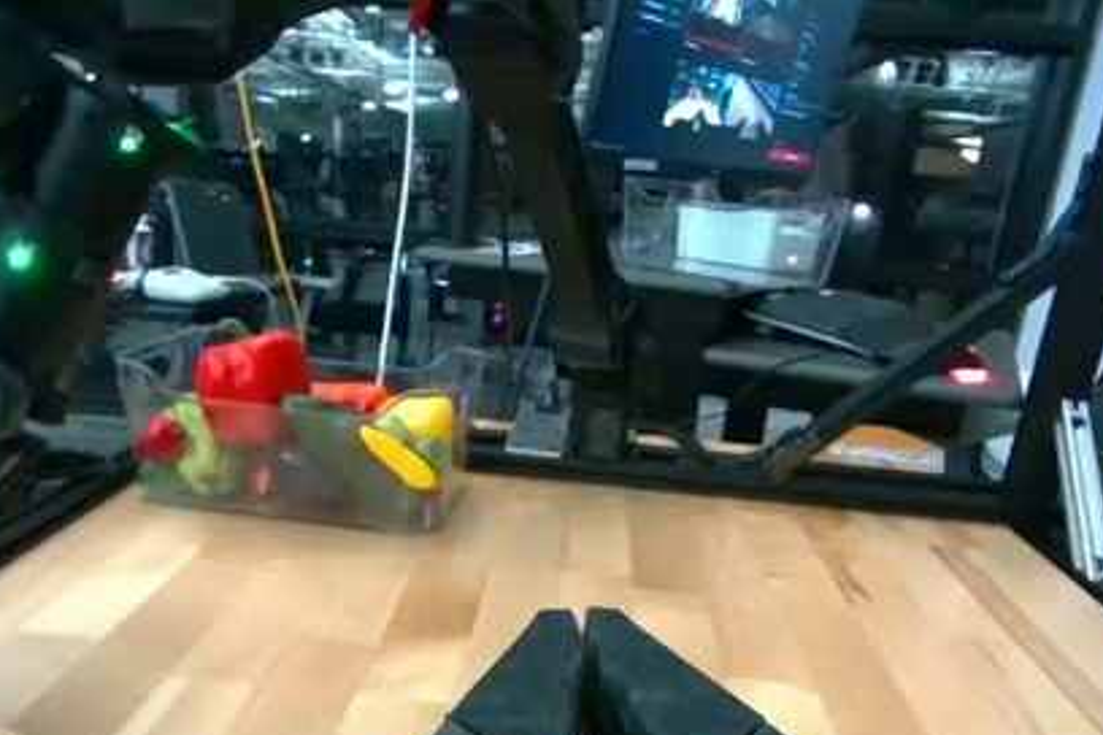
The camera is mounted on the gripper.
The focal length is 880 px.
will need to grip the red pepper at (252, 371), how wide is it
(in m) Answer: 0.078 m
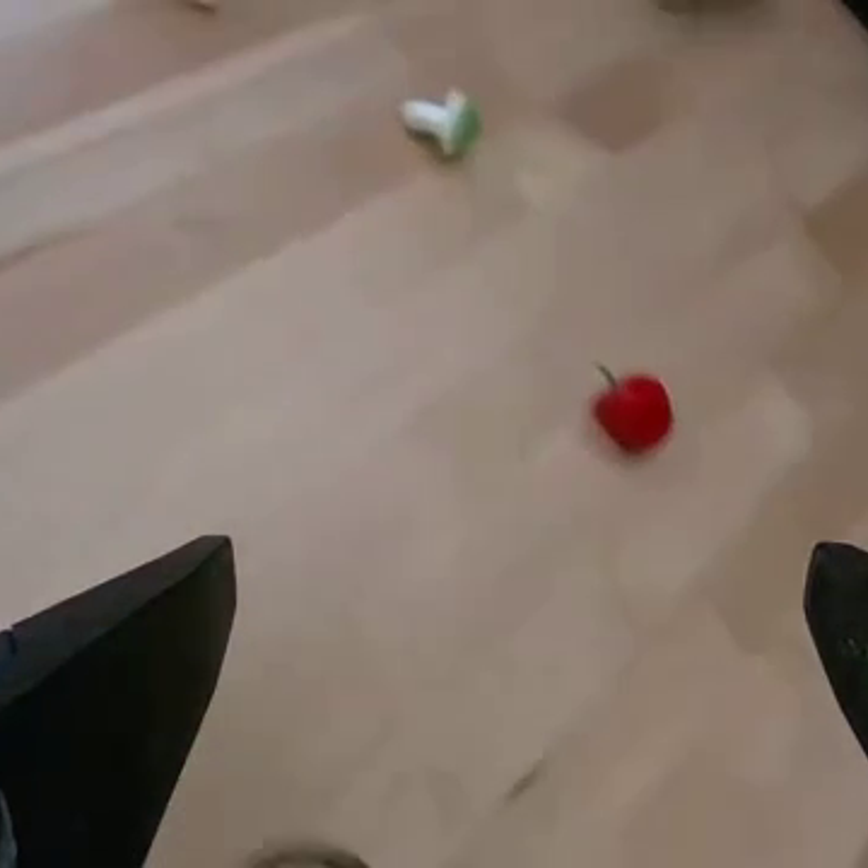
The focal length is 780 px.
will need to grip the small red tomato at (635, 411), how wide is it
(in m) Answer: 0.036 m
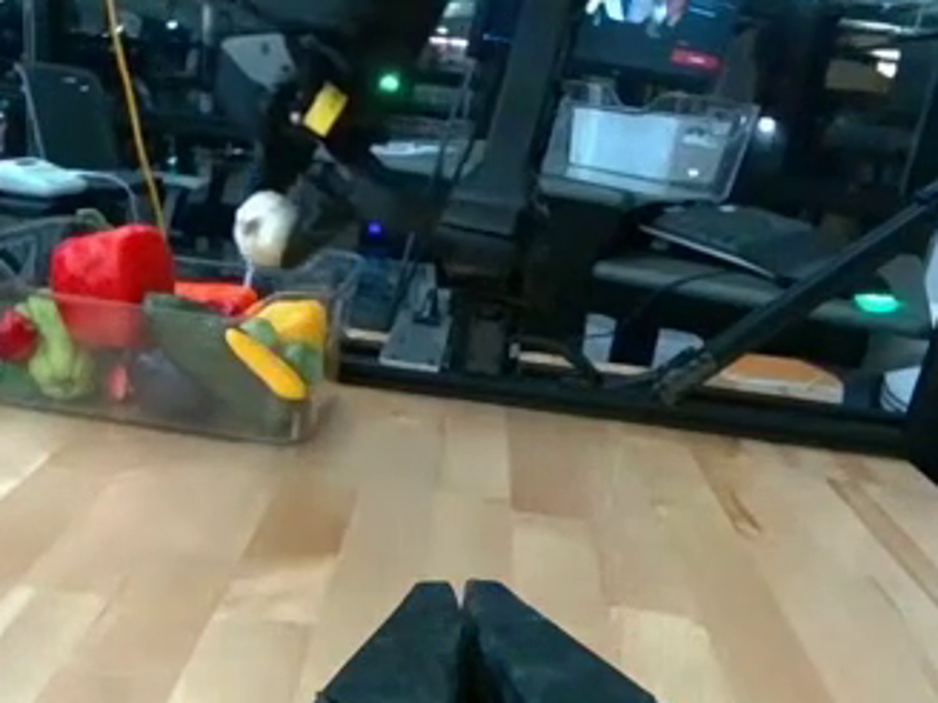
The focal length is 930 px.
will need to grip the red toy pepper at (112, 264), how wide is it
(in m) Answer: 0.078 m
